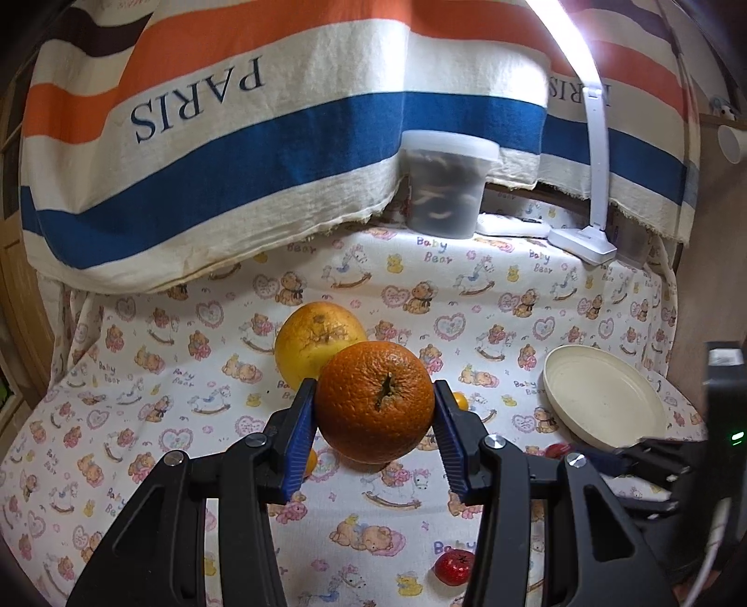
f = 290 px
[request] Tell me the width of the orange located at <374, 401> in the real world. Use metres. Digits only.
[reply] 0.044
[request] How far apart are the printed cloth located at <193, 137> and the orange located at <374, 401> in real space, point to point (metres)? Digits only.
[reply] 0.239
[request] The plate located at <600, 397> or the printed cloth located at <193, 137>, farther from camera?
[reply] plate
